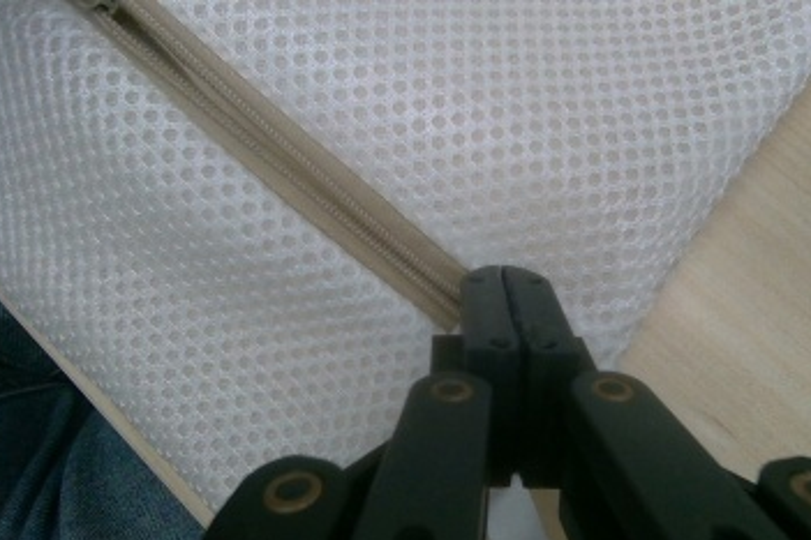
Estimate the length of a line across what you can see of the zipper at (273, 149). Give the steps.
True size ≈ 1.3 cm
Endpoints: (254, 172), (296, 123)
Size in pixels = √((296 − 254)² + (172 − 123)²) = 65 px
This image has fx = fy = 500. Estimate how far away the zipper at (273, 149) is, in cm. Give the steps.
Distance from the camera = focal length × true size / size in pixels = 500 × 1.3 / 65 = 10.0 cm
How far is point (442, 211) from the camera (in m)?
0.099
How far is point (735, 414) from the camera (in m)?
0.111
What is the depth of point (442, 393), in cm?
6.5
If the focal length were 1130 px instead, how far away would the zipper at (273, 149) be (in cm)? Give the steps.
Distance from the camera = focal length × true size / size in pixels = 1130 × 1.3 / 65 = 22.6 cm
